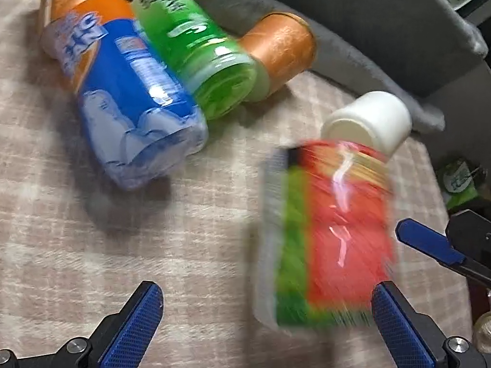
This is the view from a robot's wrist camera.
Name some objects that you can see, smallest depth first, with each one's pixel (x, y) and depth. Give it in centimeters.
1. orange cylindrical can: [283, 44], 23.0 cm
2. white refill pouch: [380, 121], 24.7 cm

